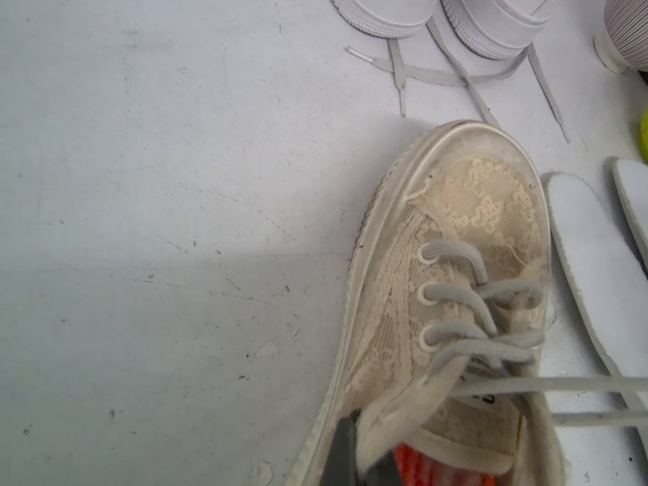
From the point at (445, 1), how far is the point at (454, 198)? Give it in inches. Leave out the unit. 7.4
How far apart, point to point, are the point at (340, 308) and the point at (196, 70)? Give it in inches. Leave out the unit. 5.2
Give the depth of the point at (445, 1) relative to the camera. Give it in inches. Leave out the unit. 9.6
